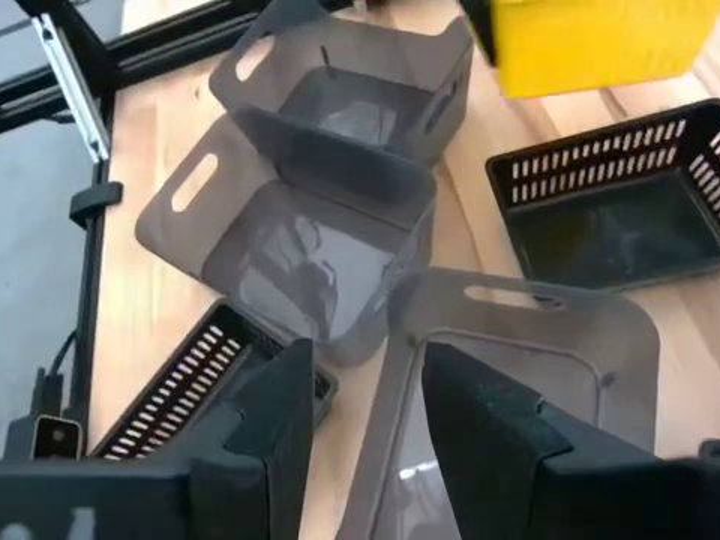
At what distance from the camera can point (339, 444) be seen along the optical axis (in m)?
0.340

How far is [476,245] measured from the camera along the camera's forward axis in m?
0.389

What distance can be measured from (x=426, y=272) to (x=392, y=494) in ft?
0.483

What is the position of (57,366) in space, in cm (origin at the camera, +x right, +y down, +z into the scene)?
(-25.8, 8.3, 39.6)

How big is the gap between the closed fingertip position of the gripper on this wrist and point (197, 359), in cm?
27.3

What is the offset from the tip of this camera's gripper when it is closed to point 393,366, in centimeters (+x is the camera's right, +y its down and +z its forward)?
(2.1, 5.1, 24.6)

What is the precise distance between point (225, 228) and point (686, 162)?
0.372 meters

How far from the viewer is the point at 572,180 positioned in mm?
376

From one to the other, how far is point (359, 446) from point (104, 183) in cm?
38.2

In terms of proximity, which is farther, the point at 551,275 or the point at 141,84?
the point at 141,84

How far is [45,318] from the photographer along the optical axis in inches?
61.17

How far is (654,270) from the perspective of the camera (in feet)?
1.144

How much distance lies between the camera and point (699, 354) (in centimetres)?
32.3

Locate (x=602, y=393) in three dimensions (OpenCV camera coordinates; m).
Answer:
(0.155, 0.080, 0.323)

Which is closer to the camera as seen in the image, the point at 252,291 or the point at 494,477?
the point at 494,477

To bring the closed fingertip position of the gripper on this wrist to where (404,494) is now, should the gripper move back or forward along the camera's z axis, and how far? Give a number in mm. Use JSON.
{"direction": "forward", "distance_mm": 208}

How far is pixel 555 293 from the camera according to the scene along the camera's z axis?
28.2 centimetres

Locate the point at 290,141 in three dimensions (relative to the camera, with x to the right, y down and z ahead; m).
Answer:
(-0.058, -0.105, 0.399)

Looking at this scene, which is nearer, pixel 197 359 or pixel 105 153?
pixel 197 359

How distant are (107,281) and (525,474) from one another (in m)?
0.467

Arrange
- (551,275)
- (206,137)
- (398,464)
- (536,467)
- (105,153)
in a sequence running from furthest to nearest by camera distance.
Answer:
1. (105,153)
2. (206,137)
3. (551,275)
4. (398,464)
5. (536,467)

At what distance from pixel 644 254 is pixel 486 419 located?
0.335 m

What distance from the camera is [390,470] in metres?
0.326

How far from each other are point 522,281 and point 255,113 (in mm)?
245

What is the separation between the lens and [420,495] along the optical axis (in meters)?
0.315

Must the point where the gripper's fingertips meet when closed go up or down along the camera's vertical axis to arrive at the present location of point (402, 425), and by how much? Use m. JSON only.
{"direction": "down", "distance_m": 0.087}

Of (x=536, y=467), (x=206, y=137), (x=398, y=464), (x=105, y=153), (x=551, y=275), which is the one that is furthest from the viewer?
(x=105, y=153)
